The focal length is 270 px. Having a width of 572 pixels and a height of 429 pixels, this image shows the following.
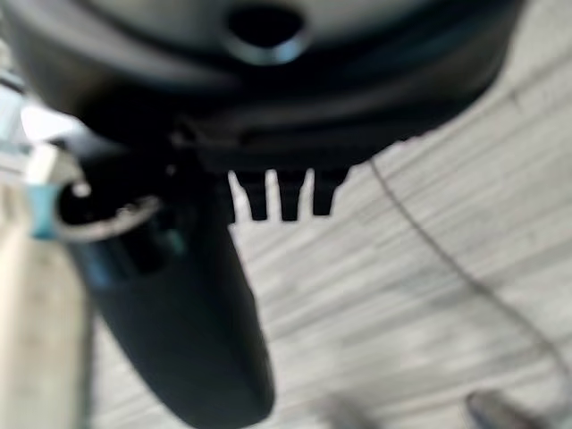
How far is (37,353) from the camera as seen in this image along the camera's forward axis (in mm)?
1098

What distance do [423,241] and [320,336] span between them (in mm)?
364

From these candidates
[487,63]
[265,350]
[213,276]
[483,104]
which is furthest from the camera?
[483,104]

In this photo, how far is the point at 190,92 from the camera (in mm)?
46

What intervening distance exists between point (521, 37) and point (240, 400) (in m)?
0.822

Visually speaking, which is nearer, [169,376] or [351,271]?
[169,376]

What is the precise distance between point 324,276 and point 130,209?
28.72 inches

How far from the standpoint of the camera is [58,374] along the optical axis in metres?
1.099

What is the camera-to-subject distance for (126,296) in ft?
0.216

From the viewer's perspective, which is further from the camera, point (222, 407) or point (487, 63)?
point (222, 407)

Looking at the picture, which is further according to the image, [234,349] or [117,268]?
[234,349]

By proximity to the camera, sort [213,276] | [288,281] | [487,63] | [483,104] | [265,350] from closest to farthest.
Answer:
[487,63]
[213,276]
[265,350]
[483,104]
[288,281]

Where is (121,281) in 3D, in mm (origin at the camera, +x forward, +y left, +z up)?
(64, 38, -14)

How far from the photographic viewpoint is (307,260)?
81.4 cm

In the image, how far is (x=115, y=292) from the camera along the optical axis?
0.065 meters

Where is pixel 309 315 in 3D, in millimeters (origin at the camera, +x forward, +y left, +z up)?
(768, -69, -261)

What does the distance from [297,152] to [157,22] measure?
3.4 centimetres

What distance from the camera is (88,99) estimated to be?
0.048 m

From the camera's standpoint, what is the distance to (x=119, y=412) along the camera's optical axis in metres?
1.047

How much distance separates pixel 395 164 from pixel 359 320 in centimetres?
40.8

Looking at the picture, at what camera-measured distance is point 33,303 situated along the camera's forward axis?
1.188 meters

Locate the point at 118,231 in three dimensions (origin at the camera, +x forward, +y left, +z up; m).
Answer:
(0.059, 0.037, -0.002)

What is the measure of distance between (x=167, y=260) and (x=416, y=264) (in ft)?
2.148
